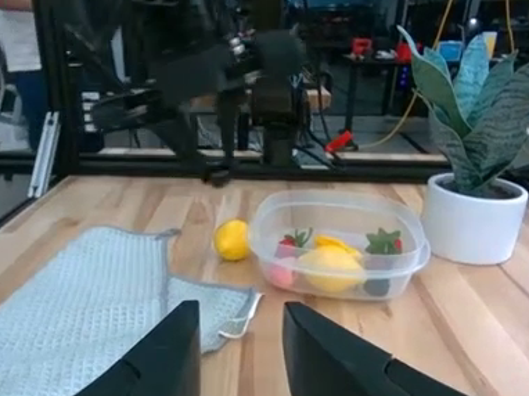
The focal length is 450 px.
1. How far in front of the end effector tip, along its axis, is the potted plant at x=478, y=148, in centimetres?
35.0
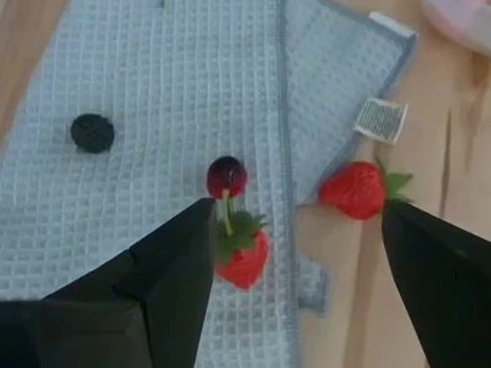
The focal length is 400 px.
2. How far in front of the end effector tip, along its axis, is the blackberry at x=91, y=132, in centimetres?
11.0
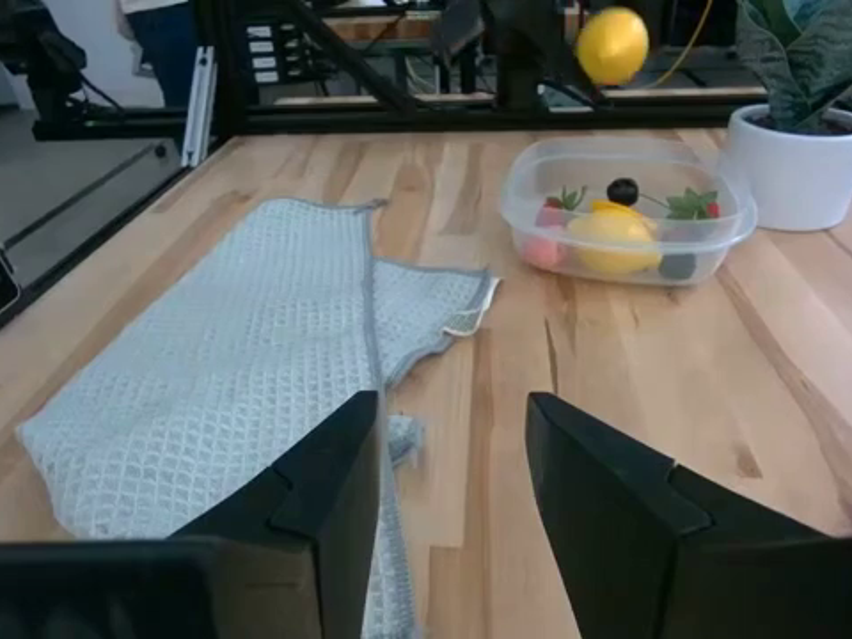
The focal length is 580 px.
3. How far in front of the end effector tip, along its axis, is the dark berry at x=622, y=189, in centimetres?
37.6
